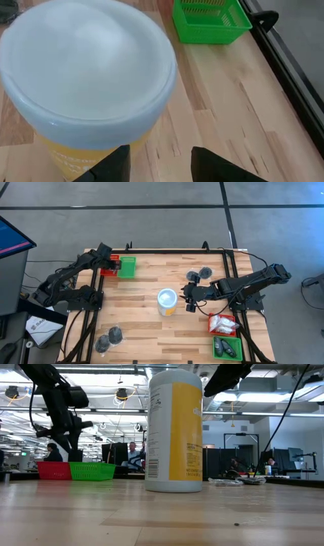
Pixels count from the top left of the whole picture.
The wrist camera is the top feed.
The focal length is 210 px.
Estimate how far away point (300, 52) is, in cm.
201.0
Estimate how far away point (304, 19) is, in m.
2.302
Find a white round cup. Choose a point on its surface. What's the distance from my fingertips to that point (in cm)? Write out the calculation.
Where the fingertips would meet: pixel (161, 152), depth ≈ 10.9 cm
White round cup: pixel (87, 77), depth ≈ 11.8 cm
Ahead = object depth - fingertip depth = 11.8 - 10.9 = 0.9 cm
Right of the fingertips ≈ -4.1 cm
Down from the fingertips ≈ -4.1 cm
Straight-line distance = √(ahead² + right² + down²) = √(0.9² + (-4.1)² + (-4.1)²) = 5.9 cm
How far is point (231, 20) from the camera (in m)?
0.487
